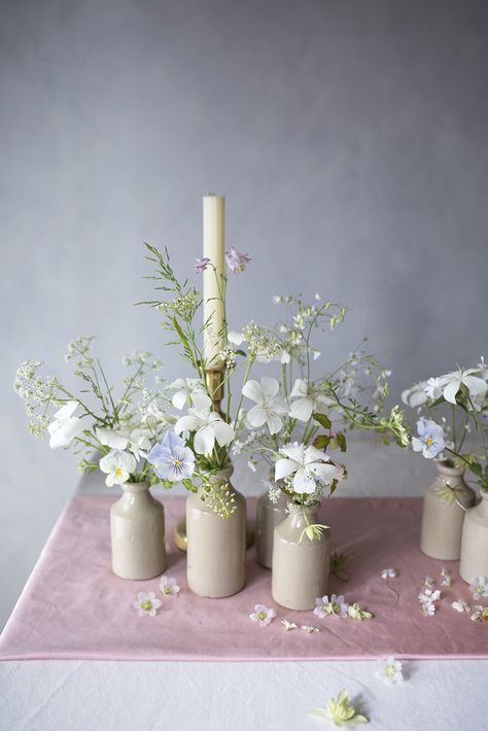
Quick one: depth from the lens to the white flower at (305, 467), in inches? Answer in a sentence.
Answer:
The estimated depth of the white flower at (305, 467) from the camera is 37in.
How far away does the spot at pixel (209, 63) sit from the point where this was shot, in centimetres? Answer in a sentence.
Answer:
From the viewpoint of this photo, the spot at pixel (209, 63) is 146cm away.
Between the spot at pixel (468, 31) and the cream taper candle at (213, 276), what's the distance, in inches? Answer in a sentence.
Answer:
The direct distance between the spot at pixel (468, 31) and the cream taper candle at (213, 276) works out to 27in.
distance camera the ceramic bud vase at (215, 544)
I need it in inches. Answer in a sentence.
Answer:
The ceramic bud vase at (215, 544) has a depth from the camera of 39in.
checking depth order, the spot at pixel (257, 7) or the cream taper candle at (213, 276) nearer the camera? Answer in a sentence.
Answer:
Between the spot at pixel (257, 7) and the cream taper candle at (213, 276), the lens is nearest to the cream taper candle at (213, 276).
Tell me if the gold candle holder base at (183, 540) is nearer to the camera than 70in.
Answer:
Yes.
